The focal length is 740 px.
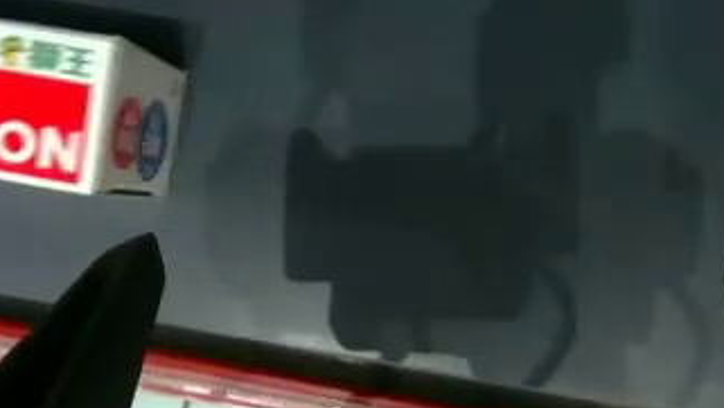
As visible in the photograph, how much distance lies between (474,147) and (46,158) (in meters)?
0.111

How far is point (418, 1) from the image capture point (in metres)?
0.215

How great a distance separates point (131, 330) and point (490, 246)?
0.378ft

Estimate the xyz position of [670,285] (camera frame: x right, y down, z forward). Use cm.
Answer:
(8.7, 2.3, 20.4)

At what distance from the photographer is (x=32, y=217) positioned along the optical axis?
0.730ft

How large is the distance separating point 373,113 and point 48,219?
100mm

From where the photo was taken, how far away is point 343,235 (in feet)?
0.700

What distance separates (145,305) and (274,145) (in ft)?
0.306

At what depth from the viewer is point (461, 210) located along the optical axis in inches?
8.32

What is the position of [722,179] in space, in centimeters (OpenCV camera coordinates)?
(10.1, -0.7, 20.5)

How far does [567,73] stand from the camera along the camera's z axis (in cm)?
21.1

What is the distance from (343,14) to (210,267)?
8.1cm

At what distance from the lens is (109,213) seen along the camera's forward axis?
0.220 m

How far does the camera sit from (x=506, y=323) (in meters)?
0.208

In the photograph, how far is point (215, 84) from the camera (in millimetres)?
219

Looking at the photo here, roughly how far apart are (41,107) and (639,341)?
0.166m

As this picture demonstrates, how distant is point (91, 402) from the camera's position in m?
0.102

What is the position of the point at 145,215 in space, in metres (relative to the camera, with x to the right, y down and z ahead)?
(-0.063, 0.004, 0.219)
